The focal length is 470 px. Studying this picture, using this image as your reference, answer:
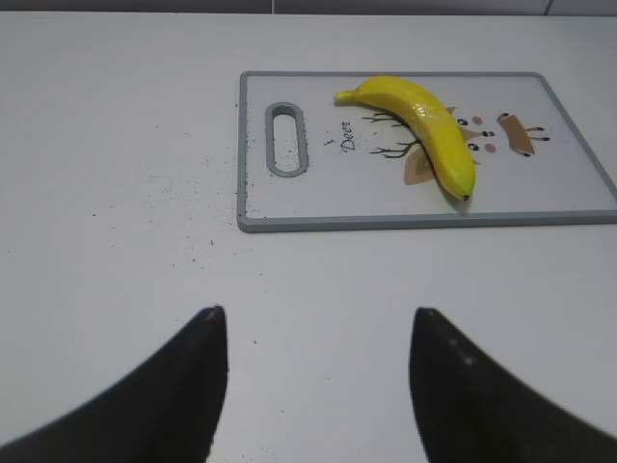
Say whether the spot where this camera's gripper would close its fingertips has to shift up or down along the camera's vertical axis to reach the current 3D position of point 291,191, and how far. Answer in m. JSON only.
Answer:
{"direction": "up", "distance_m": 0.056}

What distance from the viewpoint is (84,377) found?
32.7 centimetres

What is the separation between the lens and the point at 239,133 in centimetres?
48.4

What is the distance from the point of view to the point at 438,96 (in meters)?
0.530

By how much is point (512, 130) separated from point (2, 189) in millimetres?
498

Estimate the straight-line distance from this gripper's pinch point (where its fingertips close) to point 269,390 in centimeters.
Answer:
22.4

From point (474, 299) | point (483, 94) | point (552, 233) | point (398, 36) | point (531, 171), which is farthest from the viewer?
point (398, 36)

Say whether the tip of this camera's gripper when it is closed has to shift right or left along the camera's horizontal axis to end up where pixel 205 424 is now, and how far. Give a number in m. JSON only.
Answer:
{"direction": "left", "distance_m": 0.024}

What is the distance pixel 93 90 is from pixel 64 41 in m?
0.112

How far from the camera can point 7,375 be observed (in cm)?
32.6

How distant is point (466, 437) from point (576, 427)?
1.9cm

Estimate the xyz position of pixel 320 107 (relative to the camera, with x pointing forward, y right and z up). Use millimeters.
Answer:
(513, 10, 119)

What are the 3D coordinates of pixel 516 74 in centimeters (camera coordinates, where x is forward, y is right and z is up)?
(55.6, 23.9, 16.6)

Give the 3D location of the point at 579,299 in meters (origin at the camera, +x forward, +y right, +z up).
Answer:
(0.379, 0.213, -0.065)

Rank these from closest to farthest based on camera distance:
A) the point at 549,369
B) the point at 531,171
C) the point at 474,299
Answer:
1. the point at 549,369
2. the point at 474,299
3. the point at 531,171

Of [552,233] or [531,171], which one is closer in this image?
[552,233]

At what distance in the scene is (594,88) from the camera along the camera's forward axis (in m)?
0.554

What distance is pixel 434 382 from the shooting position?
0.100 meters

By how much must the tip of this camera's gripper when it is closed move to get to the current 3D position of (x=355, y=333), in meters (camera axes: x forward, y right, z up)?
(0.233, 0.031, -0.054)

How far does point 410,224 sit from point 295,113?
17.9cm

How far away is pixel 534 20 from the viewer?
0.646m

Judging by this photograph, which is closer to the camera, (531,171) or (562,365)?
(562,365)

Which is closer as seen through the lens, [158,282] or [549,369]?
[549,369]

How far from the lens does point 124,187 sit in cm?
43.8

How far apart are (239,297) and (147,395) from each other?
0.295 m

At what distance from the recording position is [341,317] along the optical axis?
36.1 centimetres

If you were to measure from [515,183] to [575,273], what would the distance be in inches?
3.90
